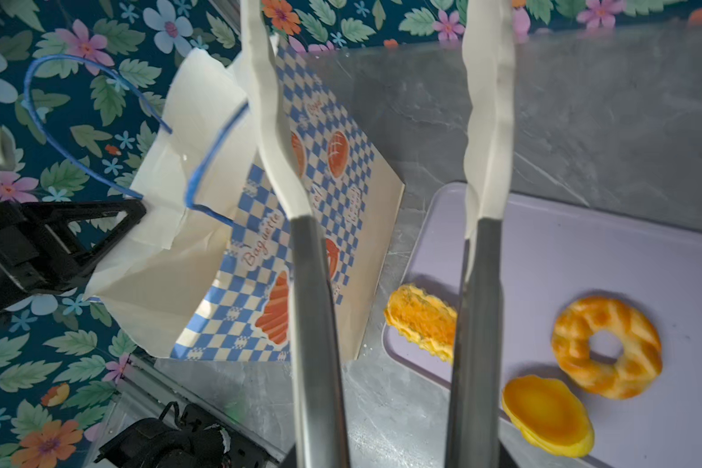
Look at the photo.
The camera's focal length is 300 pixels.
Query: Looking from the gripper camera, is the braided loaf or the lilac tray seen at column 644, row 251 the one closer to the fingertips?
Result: braided loaf
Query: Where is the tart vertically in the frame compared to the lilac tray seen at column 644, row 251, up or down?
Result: down
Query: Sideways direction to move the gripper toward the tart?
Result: right
